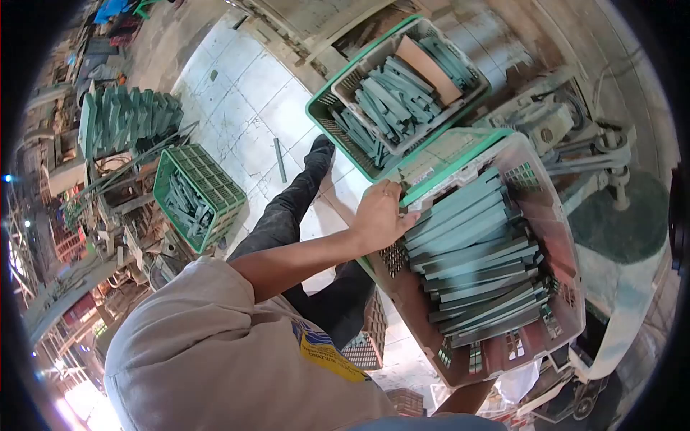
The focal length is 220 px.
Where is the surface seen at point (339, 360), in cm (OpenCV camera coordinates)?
(-1.3, 21.2, 28.5)

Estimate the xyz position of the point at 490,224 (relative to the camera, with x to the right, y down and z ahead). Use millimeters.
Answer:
(310, 10, 412)

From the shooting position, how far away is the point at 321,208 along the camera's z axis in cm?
121.0

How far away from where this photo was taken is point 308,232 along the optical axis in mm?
1266

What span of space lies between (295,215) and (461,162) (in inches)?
22.64

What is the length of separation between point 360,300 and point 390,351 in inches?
52.44

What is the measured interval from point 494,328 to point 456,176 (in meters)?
0.431

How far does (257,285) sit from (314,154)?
0.837 meters

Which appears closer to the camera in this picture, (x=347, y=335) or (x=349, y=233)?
(x=349, y=233)

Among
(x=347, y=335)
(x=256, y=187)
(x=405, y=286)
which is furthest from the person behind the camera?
(x=256, y=187)

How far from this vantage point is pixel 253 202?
4.174 ft

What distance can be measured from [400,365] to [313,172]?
70.15 inches

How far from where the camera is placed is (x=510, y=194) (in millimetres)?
463

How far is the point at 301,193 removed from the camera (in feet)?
2.845

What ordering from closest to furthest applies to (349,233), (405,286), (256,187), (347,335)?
(349,233) < (405,286) < (347,335) < (256,187)

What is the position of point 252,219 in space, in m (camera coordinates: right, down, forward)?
(-0.610, 0.002, 1.316)

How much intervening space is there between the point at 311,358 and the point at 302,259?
14.6cm

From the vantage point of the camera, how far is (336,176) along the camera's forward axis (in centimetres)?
110.8

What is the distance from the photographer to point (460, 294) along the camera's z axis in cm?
45.4

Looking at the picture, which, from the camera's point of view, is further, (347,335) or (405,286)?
(347,335)

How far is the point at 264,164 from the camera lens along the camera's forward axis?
1.171 meters

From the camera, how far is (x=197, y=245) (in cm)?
115.1
